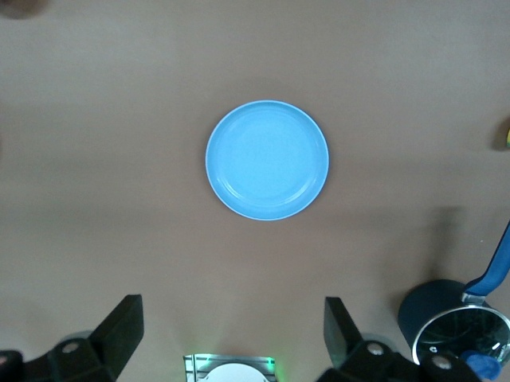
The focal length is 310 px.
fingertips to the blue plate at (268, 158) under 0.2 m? No.
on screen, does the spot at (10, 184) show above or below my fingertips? Above.
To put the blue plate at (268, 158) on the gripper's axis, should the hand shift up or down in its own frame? Up.
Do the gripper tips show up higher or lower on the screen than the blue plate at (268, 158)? Lower.
